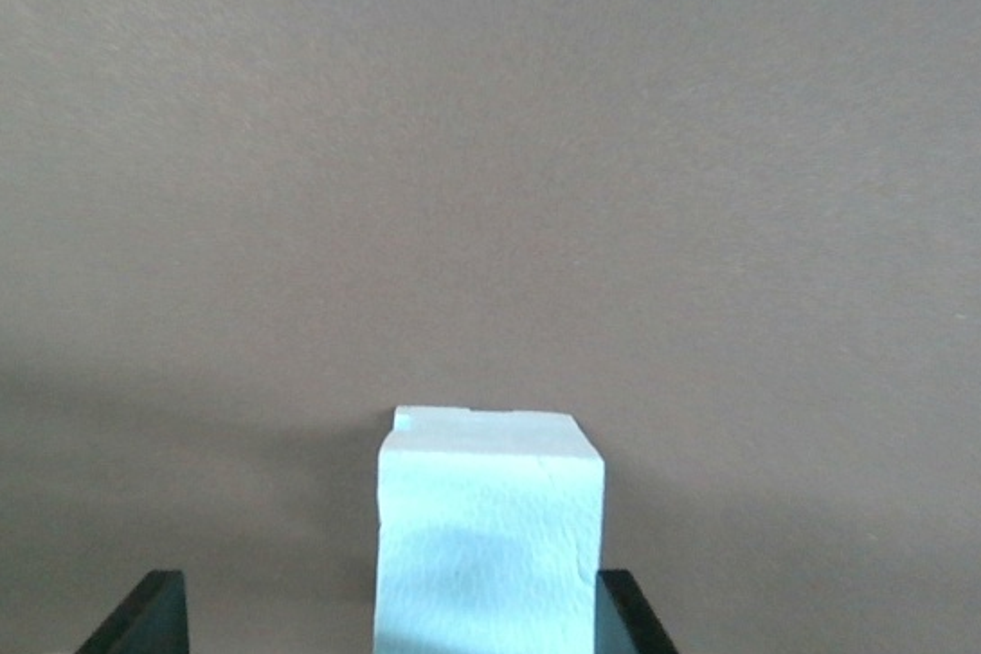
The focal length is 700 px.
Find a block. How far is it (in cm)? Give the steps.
Position in the image: (492, 498)
Opposite edges: (381, 538), (600, 547)
Size in pixels = √((600 − 381)² + (547 − 538)²) = 219 px
True size ≈ 5.6 cm
Distance from the camera = focal length × true size ÷ size in pixels = 700 × 5.6 ÷ 219 = 17.9 cm
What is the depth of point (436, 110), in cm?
22.9
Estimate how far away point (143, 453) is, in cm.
24.2
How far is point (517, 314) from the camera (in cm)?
23.6
